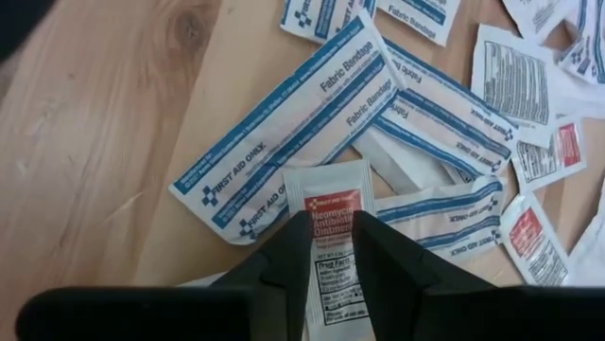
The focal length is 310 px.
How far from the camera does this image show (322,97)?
4.02 inches

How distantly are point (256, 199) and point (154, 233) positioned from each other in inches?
1.24

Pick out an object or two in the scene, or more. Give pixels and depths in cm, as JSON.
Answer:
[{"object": "small red-print ointment packet", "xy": [330, 236], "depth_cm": 10.9}]

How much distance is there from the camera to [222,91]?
0.095 meters

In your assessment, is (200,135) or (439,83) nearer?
(200,135)

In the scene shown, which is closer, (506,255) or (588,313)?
(588,313)

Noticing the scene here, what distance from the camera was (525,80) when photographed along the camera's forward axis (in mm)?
139

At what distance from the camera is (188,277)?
93 millimetres

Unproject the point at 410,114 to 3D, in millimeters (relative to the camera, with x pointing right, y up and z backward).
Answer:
(40, 22, -115)

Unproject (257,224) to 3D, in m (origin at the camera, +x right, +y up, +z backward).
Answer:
(-0.015, -0.017, -0.100)

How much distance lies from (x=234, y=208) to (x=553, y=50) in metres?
0.170

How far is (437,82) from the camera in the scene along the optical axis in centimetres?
11.8

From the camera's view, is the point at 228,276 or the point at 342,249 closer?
the point at 228,276

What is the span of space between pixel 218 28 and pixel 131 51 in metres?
0.026

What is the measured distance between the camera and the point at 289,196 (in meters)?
0.103

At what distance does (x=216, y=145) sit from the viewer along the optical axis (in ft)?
0.308

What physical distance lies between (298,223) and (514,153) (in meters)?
0.109

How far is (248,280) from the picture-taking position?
6.0 cm
